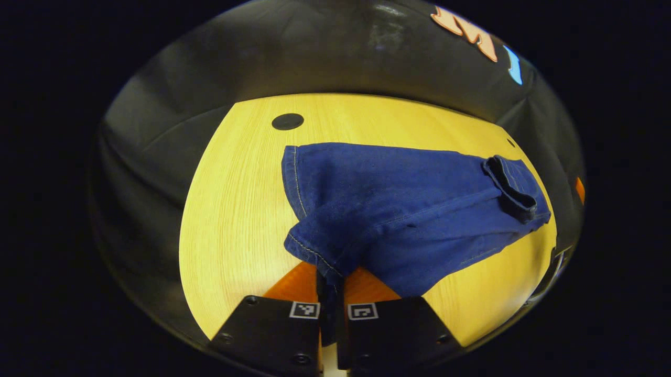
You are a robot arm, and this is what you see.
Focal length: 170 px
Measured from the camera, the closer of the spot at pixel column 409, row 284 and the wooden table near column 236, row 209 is the spot at pixel column 409, row 284.
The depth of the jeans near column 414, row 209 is 6 in.
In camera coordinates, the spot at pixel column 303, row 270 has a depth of 4 in.
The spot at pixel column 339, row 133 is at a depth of 9 in.
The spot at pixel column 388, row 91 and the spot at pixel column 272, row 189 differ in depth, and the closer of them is the spot at pixel column 272, row 189.
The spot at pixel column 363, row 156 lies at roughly 8 in from the camera.
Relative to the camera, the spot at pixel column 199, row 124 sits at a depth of 10 in.
